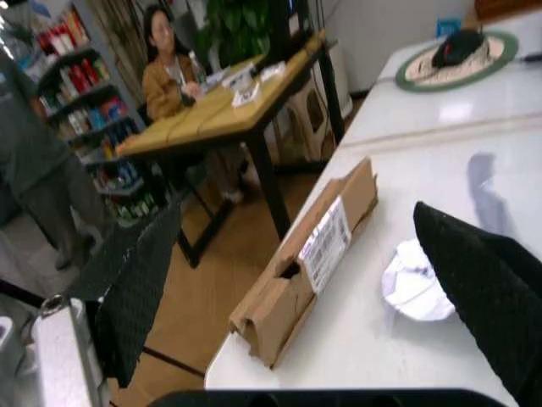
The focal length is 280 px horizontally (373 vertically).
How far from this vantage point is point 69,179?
1.895m

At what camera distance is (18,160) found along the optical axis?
1.687m

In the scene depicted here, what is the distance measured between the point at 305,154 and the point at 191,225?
1.035m

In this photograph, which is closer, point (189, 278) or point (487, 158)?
point (487, 158)

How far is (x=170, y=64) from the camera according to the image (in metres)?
1.834

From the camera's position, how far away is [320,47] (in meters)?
1.414

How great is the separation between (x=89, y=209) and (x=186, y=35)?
5.054 feet

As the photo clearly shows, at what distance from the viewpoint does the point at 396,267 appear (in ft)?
0.910

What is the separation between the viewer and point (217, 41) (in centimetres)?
243.8

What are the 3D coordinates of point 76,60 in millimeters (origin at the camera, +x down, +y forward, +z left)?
(-853, 2149, 1538)

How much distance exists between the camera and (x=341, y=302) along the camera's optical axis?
308 mm

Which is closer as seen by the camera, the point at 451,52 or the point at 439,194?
the point at 439,194

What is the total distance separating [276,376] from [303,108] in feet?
6.122

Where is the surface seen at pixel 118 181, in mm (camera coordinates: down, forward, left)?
(-164, 2551, 1418)

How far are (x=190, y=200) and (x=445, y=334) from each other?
2.507 meters

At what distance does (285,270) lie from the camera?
288mm

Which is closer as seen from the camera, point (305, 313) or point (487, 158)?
point (487, 158)

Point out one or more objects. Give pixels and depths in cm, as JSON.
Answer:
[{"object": "paper", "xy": [412, 284], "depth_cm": 25.1}]
